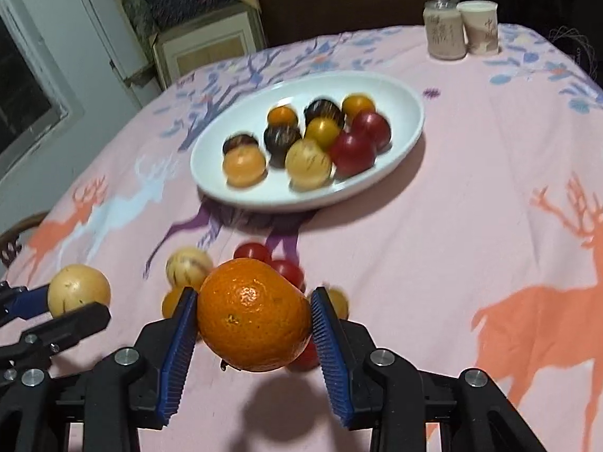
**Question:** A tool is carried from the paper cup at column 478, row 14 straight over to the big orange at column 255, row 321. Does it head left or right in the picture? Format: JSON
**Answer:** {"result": "left"}

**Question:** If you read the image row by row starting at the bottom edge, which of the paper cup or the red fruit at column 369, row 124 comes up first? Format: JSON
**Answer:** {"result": "the red fruit"}

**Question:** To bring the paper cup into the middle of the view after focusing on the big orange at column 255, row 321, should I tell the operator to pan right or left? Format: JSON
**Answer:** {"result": "right"}

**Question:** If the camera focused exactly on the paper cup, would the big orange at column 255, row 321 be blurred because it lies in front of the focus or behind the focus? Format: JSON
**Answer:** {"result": "in front of the focus"}

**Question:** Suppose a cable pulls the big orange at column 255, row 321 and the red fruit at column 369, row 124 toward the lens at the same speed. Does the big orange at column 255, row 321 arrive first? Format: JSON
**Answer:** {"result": "yes"}

